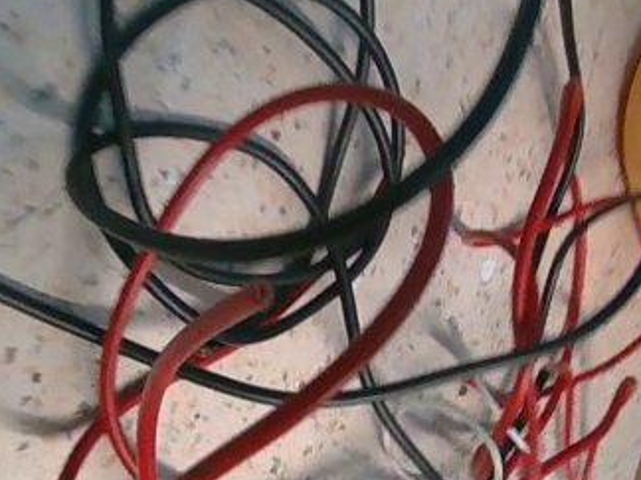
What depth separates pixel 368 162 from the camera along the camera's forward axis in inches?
7.52

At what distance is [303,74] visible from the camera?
17.0cm

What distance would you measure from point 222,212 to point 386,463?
0.324 feet

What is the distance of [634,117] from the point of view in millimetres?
267

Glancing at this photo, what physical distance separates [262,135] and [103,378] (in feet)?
0.199

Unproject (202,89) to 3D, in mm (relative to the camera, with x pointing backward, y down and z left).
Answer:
(-153, -30, 24)

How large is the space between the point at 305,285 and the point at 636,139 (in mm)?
151

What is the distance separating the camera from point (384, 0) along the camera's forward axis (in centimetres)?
18.4

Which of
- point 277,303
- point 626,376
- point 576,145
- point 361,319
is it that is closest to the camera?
point 277,303

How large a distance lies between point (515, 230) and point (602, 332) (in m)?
0.083

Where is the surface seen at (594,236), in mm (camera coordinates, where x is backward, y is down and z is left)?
(-282, -2, -98)

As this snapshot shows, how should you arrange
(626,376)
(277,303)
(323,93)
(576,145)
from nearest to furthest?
(323,93) → (277,303) → (576,145) → (626,376)

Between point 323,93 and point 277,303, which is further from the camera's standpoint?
point 277,303

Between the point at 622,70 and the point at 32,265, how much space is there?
0.218m

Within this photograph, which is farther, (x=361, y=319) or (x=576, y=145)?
(x=576, y=145)

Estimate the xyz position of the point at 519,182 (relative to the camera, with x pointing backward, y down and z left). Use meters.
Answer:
(-0.241, -0.018, -0.061)

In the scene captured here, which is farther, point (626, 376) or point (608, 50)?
point (626, 376)

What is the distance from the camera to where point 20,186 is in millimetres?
131

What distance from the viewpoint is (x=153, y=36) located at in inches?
5.63

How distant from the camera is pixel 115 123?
0.136 m

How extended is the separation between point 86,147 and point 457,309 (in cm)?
13.2

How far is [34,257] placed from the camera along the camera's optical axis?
136mm

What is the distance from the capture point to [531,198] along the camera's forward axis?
0.247 metres
